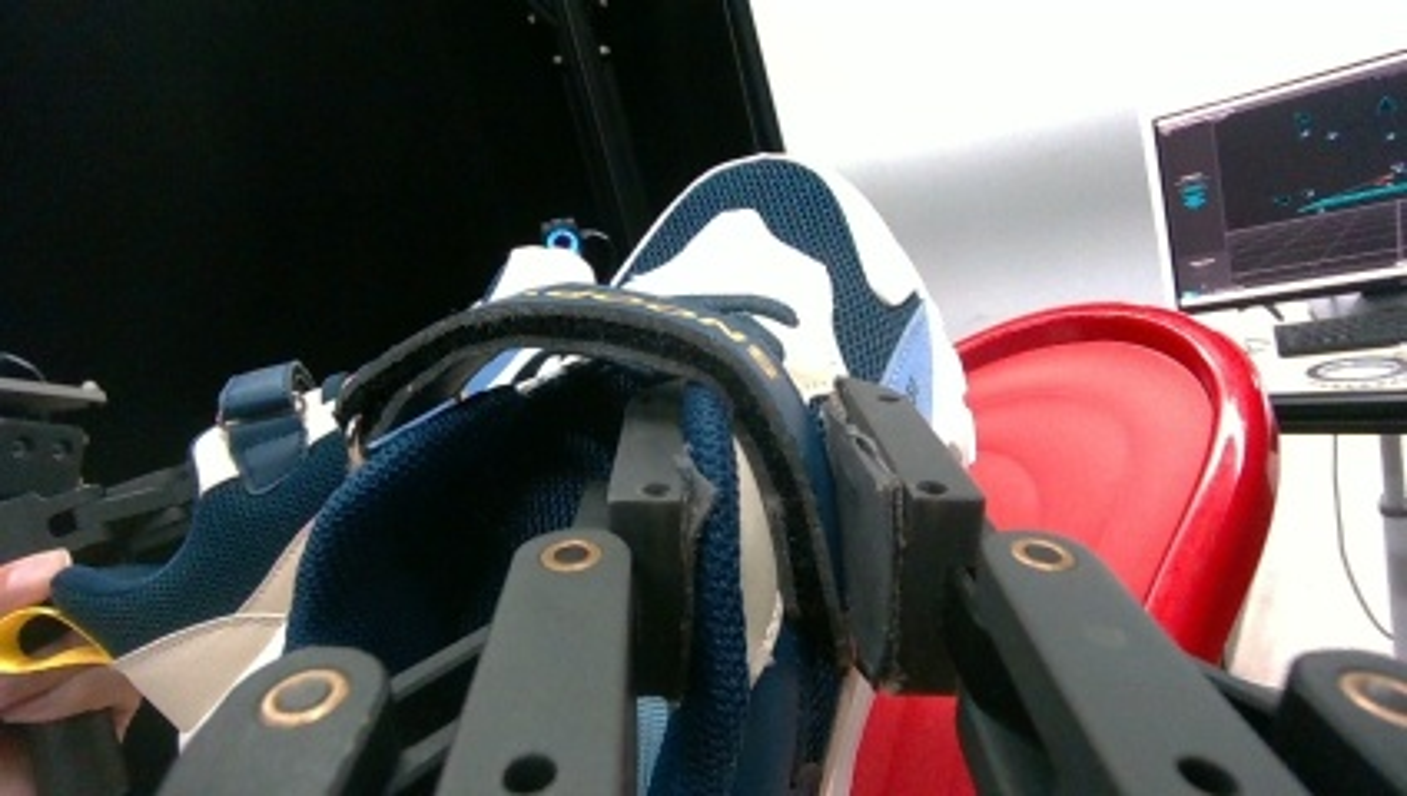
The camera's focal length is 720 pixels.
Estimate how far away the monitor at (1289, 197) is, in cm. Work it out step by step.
Real size ≈ 35.0 cm
Edge pixels: (1277, 87), (1300, 295)
Size in pixels = sqrt((1300 - 1277)^2 + (295 - 87)^2) = 209 px
Depth = focal length * real size / size in pixels = 720 * 35.0 / 209 = 120.6 cm
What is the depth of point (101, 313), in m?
0.91
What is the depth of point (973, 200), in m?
1.50
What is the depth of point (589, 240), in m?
1.44
